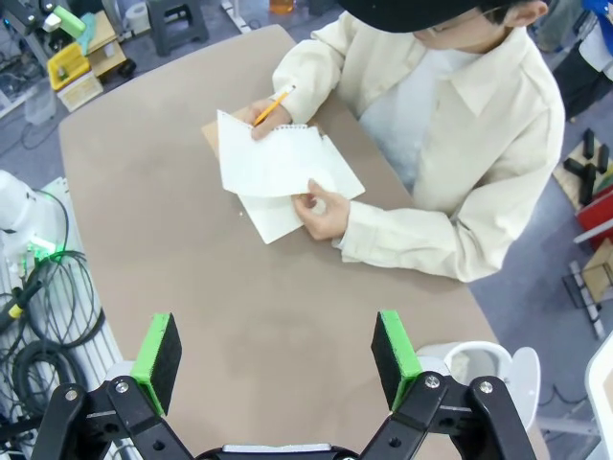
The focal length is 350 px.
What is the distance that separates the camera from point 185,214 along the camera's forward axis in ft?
1.949

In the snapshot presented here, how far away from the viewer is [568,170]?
69.01 inches

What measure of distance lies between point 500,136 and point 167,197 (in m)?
0.566

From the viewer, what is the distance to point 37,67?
5.724 ft

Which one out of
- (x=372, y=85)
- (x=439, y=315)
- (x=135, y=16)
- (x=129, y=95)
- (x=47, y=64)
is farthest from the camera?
(x=135, y=16)

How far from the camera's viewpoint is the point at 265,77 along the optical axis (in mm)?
703

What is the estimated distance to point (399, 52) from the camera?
0.527 meters

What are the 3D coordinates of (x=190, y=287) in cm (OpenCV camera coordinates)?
(-19.5, 8.3, 55.6)

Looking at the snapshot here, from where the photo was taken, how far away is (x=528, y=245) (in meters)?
1.590

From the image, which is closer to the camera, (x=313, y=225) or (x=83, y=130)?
(x=313, y=225)

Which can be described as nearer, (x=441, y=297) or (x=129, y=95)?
(x=441, y=297)

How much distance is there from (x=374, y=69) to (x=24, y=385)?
40.61 inches

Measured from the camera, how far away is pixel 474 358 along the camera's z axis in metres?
0.497

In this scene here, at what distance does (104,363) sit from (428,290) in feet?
2.208

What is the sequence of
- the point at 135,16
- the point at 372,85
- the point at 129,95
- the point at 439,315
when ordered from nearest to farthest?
the point at 439,315 < the point at 372,85 < the point at 129,95 < the point at 135,16

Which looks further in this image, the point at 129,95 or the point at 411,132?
the point at 129,95

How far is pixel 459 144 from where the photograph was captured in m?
0.504

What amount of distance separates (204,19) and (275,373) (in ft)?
6.623

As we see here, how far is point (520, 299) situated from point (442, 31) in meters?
1.608

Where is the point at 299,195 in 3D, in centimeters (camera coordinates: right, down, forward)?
(-1.3, -7.0, 56.2)

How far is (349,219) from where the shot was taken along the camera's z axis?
53.3cm

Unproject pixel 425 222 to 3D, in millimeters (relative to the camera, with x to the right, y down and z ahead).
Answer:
(194, -25, 547)

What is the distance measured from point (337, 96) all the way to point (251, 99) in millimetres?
182
